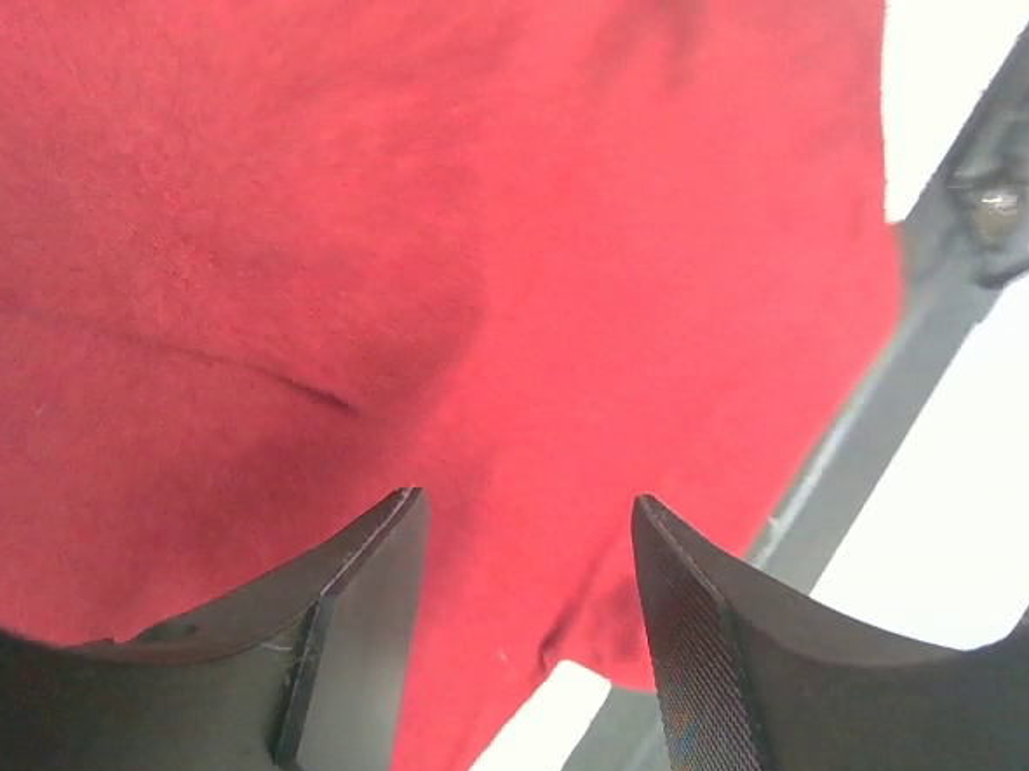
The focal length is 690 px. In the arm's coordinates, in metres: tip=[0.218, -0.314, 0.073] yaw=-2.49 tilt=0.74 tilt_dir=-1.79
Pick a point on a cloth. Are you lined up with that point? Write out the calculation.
Cloth: pixel (537, 261)
Going straight down, the gripper lands at: (411, 420)
Offset right in the picture ≈ 0.040 m
Offset up in the picture ≈ 0.040 m
Picture right, in the arm's axes = (cos(yaw), sin(yaw)) = (cos(-2.49), sin(-2.49)) = (-0.795, -0.606)
Picture up, in the arm's axes = (-sin(yaw), cos(yaw)) = (0.606, -0.795)
Move = offset right × picture right + offset up × picture up = 0.040 × (-0.795, -0.606) + 0.040 × (0.606, -0.795) = (-0.008, -0.056) m
Target = tip + move = (0.218, -0.314) + (-0.008, -0.056) = (0.210, -0.370) m
Distance to move = √((-0.008)² + (-0.056)²) = 0.057 m
Lined up (within 0.02 m)? 0.057 ≥ 0.02, so no
